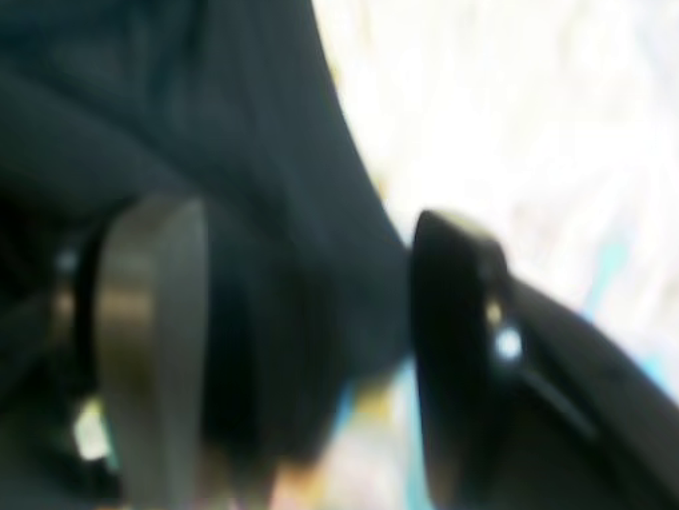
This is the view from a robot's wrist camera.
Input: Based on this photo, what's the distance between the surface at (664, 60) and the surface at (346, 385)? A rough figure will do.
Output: Roughly 119 mm.
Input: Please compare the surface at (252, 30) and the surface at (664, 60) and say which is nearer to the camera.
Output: The surface at (252, 30).
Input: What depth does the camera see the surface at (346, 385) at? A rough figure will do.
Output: Roughly 151 mm.
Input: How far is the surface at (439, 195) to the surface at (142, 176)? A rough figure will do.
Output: Roughly 71 mm.
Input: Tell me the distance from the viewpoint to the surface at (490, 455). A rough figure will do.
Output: Roughly 88 mm.
